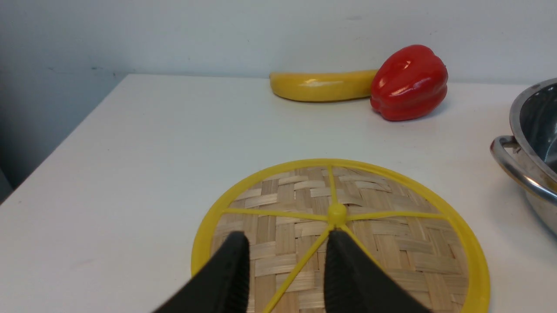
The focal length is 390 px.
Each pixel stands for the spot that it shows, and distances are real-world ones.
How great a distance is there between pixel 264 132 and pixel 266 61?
0.500ft

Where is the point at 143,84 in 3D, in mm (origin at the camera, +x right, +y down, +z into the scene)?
(-192, -108, 554)

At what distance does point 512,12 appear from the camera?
490 mm

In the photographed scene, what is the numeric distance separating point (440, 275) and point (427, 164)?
153mm

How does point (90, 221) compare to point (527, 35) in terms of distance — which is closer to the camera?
point (90, 221)

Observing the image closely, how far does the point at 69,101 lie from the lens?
0.632m

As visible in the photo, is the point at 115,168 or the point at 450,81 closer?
the point at 115,168

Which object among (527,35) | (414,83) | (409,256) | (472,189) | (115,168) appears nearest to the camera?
(409,256)

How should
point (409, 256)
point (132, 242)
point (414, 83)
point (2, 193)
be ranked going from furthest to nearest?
1. point (2, 193)
2. point (414, 83)
3. point (132, 242)
4. point (409, 256)

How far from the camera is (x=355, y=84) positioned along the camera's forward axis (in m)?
0.495

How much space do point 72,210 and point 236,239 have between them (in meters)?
0.305

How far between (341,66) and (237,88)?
14.8cm

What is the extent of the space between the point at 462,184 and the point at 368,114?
147 mm

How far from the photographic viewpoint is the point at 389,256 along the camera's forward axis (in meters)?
0.276

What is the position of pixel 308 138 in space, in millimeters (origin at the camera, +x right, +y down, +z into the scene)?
(32, -26, 441)

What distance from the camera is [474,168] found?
395 mm

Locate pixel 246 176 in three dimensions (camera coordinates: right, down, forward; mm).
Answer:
(-33, 15, 389)

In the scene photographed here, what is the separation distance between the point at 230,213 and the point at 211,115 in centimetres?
18.9

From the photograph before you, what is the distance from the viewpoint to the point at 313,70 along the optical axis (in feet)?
1.835

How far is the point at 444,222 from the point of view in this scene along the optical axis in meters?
0.315

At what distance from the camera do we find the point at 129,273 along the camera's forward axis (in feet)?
0.988

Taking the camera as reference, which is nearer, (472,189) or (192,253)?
(192,253)

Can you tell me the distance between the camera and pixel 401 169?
0.395 meters
